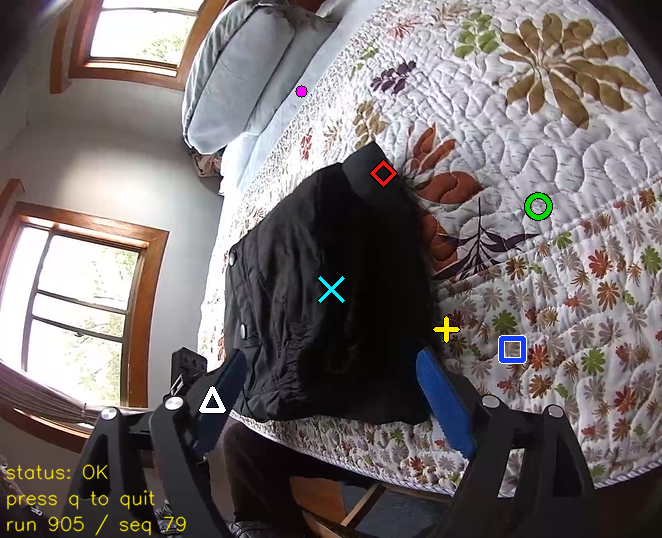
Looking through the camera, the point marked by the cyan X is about 15.9 centimeters away.
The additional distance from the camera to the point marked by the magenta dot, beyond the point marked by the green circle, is 55.9 centimeters.
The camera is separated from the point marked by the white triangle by 7.6 centimeters.
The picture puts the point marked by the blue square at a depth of 11.6 centimeters.
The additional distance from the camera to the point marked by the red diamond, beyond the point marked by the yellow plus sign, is 4.2 centimeters.
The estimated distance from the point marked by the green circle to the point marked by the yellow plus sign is 10.2 centimeters.
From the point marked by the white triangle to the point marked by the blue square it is 15.2 centimeters.
